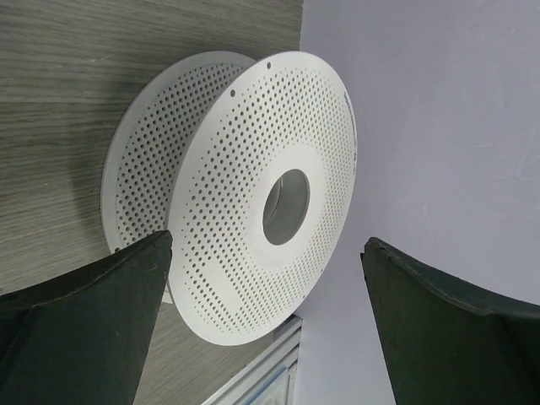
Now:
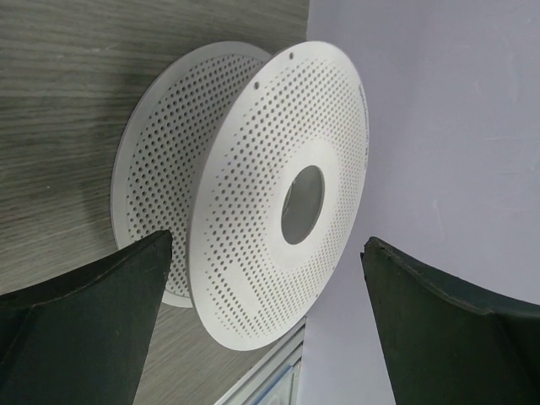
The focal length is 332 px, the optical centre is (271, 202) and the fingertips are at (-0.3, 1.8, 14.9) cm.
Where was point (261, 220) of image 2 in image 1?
[240, 219]
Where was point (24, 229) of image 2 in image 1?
[23, 221]
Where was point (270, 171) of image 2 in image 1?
[249, 174]
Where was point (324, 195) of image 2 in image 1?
[309, 198]
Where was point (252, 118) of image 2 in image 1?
[229, 123]
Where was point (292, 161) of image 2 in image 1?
[272, 165]
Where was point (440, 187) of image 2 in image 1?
[430, 193]
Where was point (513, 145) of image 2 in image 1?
[500, 152]
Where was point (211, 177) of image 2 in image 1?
[187, 178]
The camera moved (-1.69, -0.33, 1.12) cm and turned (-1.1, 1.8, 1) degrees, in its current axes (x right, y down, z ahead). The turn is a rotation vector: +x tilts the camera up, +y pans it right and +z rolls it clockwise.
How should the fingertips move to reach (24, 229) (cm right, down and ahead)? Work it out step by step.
In image 1: (23, 221)
Lens distortion: small
Without the rotation = (23, 221) rotated by (1.1, -1.8, -1) degrees = (7, 220)
Disparity in x = 7 − 24 = -17 px
Pixels from centre = 7 − 271 = -264 px
Depth = (focal length × move right − pixels from centre × move ahead) ÷ disparity = (332 × (-1.69) − (-264) × 1.12) ÷ (-17) = (-561.08 − (-295.68)) ÷ (-17) = -265.4 ÷ (-17) = 15.6 cm
Right of the camera ≈ -11.8 cm
Down from the camera ≈ 1.3 cm
From the fingertips = (right, down, depth) − fingertips = (-11.8, 1.3, 15.6) − (-0.3, 1.8, 14.9) = (-11.5, -0.5, 0.7) cm
Between the fingers? no
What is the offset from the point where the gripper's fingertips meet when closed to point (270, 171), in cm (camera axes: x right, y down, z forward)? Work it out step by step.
In image 1: (249, 174)
Lens distortion: small
Without the rotation = (249, 174) rotated by (1.1, -1.8, -1) degrees = (238, 168)
Disparity in x = 238 − 270 = -32 px
Pixels from centre = 238 − 271 = -33 px
Depth = (focal length × move right − pixels from centre × move ahead) ÷ disparity = (332 × (-1.69) − (-33) × 1.12) ÷ (-32) = (-561.08 − (-36.96)) ÷ (-32) = -524.12 ÷ (-32) = 16.4 cm
Right of the camera = (x − centre x) × depth ÷ focal length = (270 − 271) × 16.4 ÷ 332 = 0.0 cm
Down from the camera = (y − centre y) × depth ÷ focal length = (171 − 202) × 16.4 ÷ 332 = -1.5 cm
From the fingertips = (right, down, depth) − fingertips = (0.0, -1.5, 16.4) − (-0.3, 1.8, 14.9) = (0.3, -3.3, 1.5) cm
Between the fingers? no
